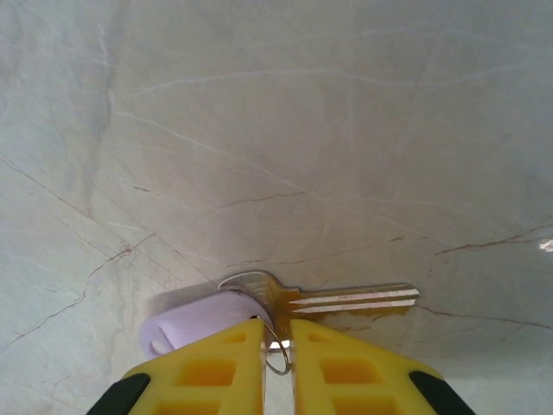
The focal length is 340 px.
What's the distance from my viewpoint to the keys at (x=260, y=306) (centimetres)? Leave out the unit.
9.5

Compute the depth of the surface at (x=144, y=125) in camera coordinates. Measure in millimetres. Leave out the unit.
87

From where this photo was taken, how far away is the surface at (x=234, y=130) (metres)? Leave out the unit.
0.078

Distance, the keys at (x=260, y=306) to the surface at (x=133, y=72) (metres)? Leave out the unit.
0.069

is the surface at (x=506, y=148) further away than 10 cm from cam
No

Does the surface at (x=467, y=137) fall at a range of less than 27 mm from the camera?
No

